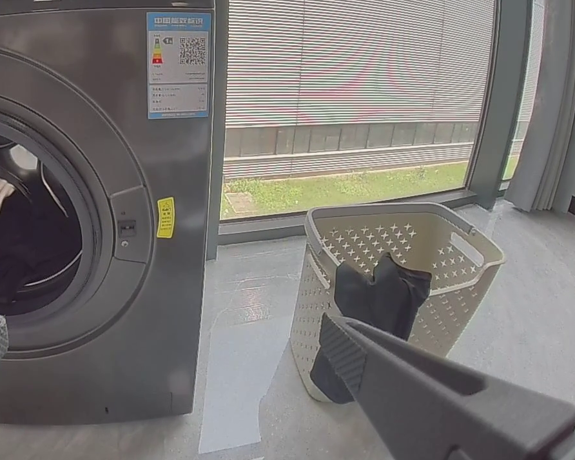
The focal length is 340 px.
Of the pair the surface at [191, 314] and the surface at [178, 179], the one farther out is the surface at [191, 314].
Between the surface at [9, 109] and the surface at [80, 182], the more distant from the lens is the surface at [80, 182].
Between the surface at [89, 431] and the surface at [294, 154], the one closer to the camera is the surface at [89, 431].
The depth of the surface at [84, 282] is 15 inches.
